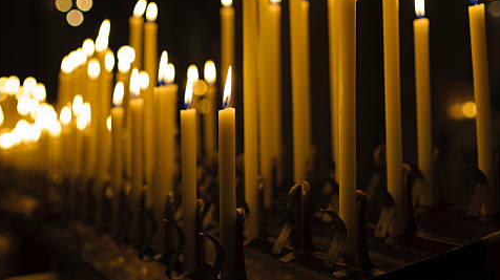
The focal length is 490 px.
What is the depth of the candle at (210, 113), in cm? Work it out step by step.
Opposite edges: (210, 60), (210, 158)
True span ≈ 19.2 cm
Apparent span = 158 - 60 = 98 px
Distance from the camera = focal length * true span / apparent span = 490 * 19.2 / 98 = 96.0 cm
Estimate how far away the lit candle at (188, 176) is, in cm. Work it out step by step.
Opposite edges: (189, 78), (188, 273)
True span ≈ 22.2 cm
Apparent span = sqrt((189 - 188)^2 + (273 - 78)^2) = 195 px
Distance from the camera = focal length * true span / apparent span = 490 * 22.2 / 195 = 55.8 cm
